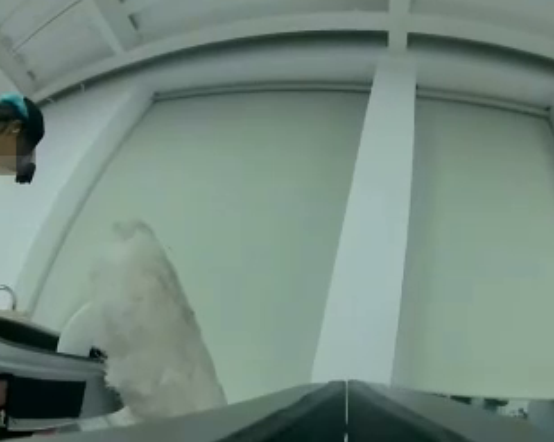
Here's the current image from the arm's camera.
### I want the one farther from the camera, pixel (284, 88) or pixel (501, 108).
pixel (284, 88)

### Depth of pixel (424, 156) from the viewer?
41.1 in

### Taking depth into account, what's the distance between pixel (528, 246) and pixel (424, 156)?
22.5 in

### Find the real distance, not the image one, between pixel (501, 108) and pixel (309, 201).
45.7 in

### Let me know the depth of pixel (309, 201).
43.5 in

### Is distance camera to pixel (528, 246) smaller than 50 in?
yes

